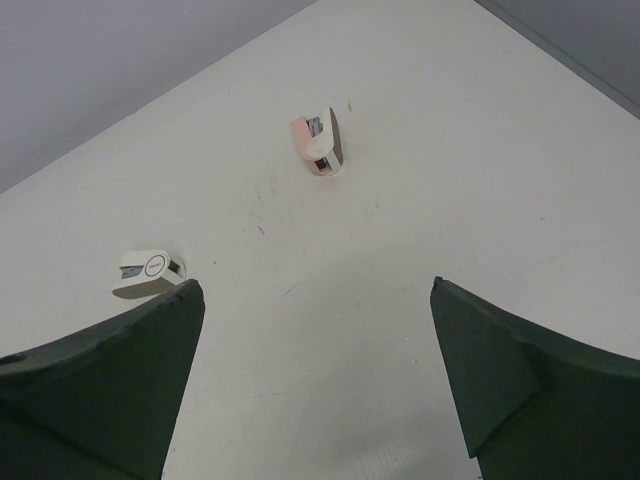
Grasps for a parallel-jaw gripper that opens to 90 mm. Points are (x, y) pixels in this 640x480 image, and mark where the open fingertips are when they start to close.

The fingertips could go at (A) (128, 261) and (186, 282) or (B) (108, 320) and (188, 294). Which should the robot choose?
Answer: A

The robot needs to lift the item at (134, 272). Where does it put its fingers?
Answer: [[147, 304], [157, 246]]

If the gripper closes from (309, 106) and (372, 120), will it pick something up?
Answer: No

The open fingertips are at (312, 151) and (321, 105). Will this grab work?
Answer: No

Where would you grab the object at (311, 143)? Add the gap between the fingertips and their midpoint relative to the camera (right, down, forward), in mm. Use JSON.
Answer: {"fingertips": [[292, 158], [352, 137]], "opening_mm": 59, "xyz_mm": [0, -87, 359]}

